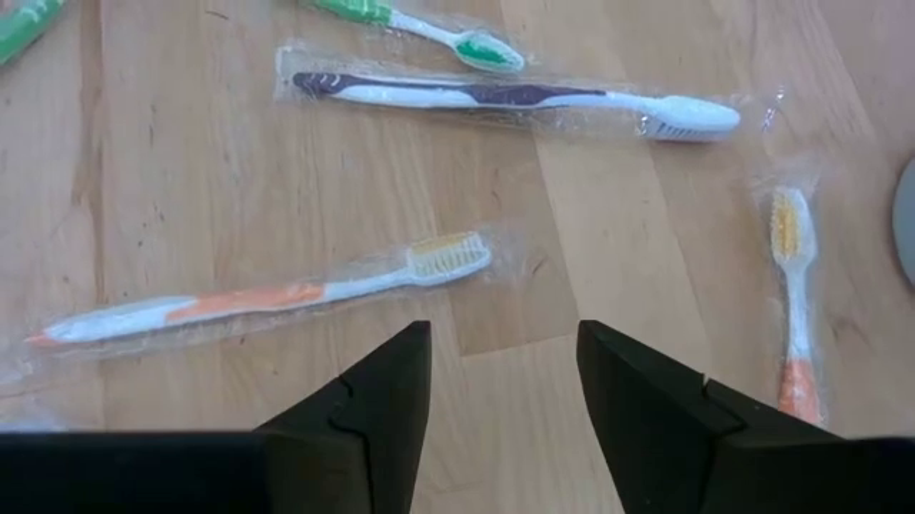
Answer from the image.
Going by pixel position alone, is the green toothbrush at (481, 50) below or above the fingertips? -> above
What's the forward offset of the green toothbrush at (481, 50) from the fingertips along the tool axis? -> approximately 116 millimeters
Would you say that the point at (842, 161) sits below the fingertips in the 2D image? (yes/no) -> no
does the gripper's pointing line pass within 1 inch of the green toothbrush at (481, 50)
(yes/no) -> no
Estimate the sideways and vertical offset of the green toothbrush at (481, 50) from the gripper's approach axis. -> left 2 millimeters; up 70 millimeters
